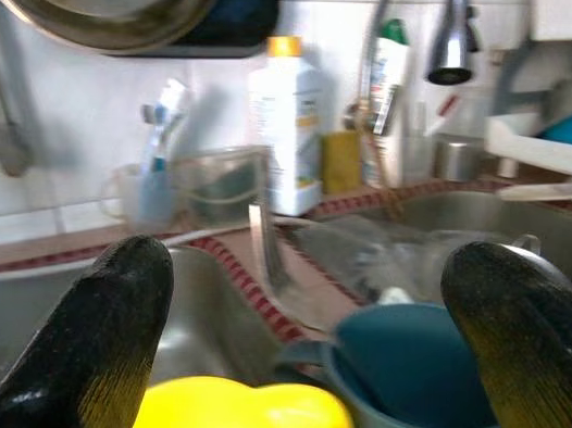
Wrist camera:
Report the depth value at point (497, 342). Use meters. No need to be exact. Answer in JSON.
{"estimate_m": 0.08}
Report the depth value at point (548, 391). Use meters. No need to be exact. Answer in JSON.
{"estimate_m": 0.07}
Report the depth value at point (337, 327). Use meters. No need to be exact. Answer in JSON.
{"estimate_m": 0.21}
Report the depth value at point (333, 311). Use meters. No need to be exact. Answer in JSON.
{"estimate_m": 0.38}
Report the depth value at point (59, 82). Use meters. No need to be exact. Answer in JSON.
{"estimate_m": 0.51}
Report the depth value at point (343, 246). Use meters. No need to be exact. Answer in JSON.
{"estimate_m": 0.61}
